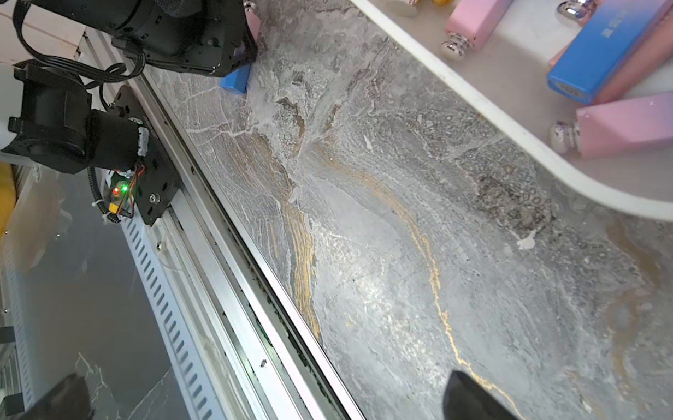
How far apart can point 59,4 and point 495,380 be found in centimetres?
29.7

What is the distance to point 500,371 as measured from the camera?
0.224 m

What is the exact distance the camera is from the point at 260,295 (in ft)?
1.030

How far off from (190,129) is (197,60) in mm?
161

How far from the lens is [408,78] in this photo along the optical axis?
0.865ft

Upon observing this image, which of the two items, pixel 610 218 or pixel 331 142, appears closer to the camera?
pixel 610 218

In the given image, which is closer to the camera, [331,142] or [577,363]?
[577,363]

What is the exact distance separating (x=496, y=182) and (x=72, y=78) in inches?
14.55

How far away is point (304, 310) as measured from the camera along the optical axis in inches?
11.42

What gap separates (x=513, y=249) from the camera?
225mm

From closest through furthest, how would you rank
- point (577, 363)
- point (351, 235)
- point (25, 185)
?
point (577, 363), point (351, 235), point (25, 185)

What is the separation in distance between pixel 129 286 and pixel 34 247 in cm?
33.3

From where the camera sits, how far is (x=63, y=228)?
1.738 ft

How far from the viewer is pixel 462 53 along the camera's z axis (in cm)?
23.4

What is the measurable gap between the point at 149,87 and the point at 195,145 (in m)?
0.137

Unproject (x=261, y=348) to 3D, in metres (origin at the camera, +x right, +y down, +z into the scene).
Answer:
(-0.065, 0.107, 0.307)

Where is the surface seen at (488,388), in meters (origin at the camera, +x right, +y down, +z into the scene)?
(0.080, 0.090, 0.226)

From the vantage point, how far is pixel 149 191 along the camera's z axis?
0.396 meters

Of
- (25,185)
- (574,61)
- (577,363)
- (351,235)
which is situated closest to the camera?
(574,61)

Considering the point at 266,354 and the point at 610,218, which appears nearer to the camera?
the point at 610,218

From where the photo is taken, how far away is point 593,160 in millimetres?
207

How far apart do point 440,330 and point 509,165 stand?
99 mm

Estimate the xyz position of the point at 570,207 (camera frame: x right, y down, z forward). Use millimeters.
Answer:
(117, -2, 215)
